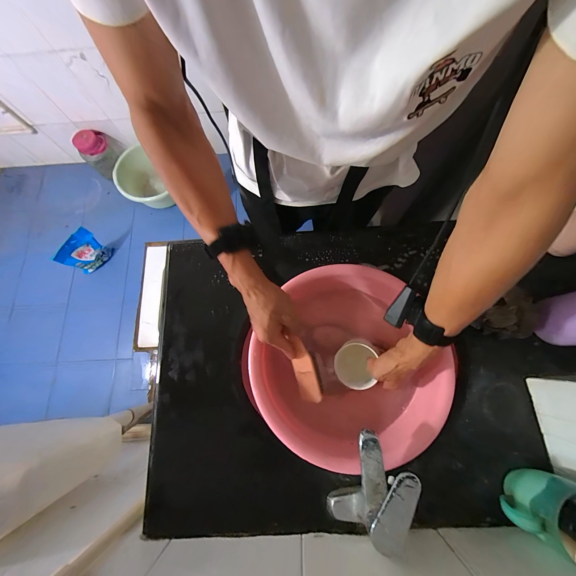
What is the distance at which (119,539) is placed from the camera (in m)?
0.376

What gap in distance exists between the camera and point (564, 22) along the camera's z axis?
0.143 m

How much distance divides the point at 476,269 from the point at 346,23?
9.83 inches

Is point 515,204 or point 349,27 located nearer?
point 349,27

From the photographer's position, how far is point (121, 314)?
4.273 ft

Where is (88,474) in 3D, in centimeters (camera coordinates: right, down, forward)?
(-42.5, 39.8, 52.9)

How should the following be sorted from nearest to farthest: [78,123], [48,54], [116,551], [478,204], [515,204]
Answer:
[515,204], [478,204], [116,551], [48,54], [78,123]

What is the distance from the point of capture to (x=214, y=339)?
0.461 meters

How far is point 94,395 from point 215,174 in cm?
132.1

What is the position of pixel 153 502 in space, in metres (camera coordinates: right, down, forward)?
(-0.217, 0.348, 0.402)

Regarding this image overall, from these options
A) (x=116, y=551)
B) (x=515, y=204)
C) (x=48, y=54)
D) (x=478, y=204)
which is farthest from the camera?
(x=48, y=54)

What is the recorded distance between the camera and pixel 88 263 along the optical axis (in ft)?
4.107

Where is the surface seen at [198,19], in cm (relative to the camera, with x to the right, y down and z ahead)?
(-6.4, -19.1, 17.7)

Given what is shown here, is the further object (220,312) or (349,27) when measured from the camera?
(220,312)

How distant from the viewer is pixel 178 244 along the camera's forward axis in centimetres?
51.6

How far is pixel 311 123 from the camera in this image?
266 millimetres

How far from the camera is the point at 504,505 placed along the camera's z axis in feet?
1.107

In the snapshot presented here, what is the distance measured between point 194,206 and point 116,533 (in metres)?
0.508

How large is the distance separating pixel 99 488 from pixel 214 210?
0.664 m

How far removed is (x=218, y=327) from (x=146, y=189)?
1314 mm

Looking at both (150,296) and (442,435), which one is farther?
(150,296)

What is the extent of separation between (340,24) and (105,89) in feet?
4.726

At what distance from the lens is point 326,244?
500mm
